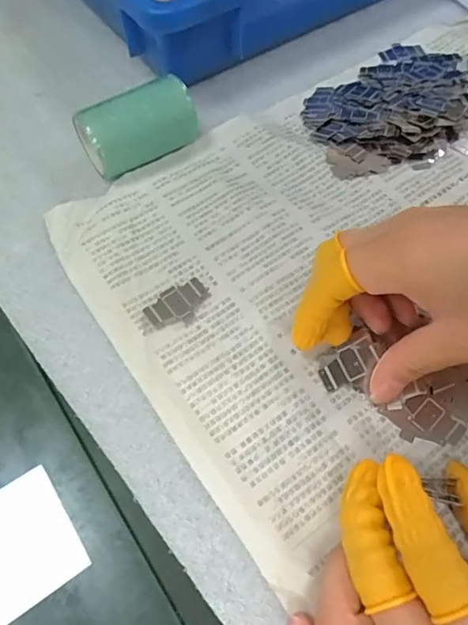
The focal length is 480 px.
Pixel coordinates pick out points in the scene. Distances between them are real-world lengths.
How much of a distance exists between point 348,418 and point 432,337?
0.06m

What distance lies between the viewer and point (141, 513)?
209 mm

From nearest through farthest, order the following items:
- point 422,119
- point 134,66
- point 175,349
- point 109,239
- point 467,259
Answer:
point 467,259 < point 175,349 < point 109,239 < point 422,119 < point 134,66

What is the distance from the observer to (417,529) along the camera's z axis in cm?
16.7

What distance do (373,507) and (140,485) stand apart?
101 millimetres

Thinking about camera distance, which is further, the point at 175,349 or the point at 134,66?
the point at 134,66

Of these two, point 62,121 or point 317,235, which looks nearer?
point 317,235

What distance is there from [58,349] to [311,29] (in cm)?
29.6

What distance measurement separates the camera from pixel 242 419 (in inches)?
9.01

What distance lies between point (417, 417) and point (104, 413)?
15.1 cm

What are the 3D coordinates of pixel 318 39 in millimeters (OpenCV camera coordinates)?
(63, -205, 357)

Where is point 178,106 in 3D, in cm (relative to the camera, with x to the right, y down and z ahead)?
(-3.3, -12.2, 28.1)

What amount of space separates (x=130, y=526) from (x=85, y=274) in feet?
0.43

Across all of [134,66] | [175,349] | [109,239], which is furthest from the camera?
[134,66]

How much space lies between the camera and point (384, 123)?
0.31 m

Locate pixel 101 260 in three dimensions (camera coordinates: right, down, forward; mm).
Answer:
(-74, -29, 266)

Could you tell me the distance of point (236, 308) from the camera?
0.26m

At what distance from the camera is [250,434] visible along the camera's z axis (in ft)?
0.74

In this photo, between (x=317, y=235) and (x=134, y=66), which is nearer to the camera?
(x=317, y=235)

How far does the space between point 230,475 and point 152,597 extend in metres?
0.06

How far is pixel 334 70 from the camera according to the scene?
34.7 cm

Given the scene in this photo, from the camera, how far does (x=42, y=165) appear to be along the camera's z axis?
30.1 cm

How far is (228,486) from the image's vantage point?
8.40 inches
